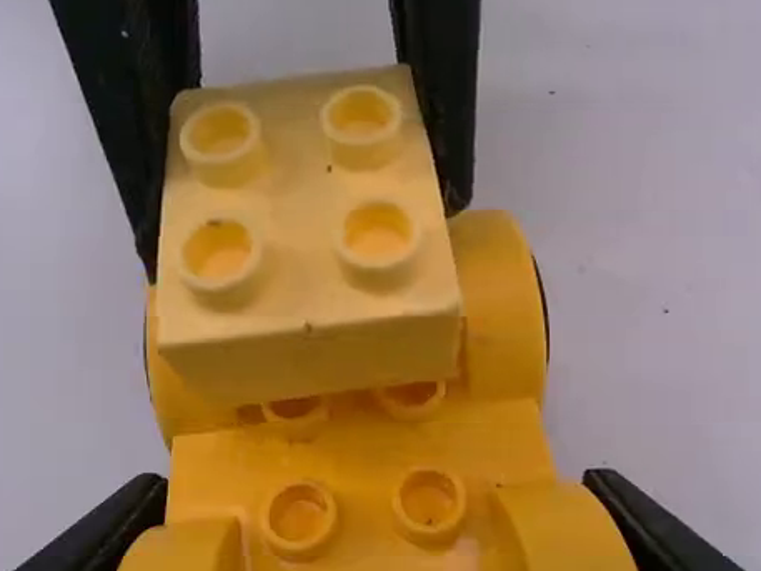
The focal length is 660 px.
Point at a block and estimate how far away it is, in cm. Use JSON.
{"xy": [302, 220], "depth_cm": 7.6}
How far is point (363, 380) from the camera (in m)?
0.08
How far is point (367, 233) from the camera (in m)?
0.07
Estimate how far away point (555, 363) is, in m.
0.12
